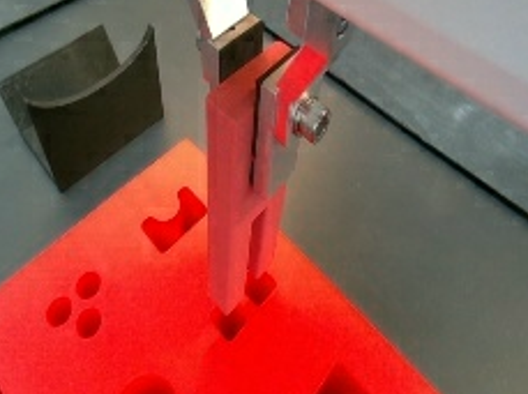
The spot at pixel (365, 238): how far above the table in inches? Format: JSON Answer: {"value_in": 0.0}
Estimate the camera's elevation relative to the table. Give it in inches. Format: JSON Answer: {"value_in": 9.7}
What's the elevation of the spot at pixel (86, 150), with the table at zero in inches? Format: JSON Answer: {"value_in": 0.8}
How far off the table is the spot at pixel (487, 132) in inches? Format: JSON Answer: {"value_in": 1.1}
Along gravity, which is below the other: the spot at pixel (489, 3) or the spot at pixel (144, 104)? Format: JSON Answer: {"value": "spot at pixel (144, 104)"}
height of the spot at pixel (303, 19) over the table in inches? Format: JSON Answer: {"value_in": 7.6}
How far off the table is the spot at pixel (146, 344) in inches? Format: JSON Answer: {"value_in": 2.1}
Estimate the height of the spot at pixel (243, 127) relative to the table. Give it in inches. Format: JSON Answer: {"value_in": 6.5}
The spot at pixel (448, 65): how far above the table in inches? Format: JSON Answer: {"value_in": 8.2}
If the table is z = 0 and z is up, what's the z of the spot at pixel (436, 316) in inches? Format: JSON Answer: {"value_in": 0.0}
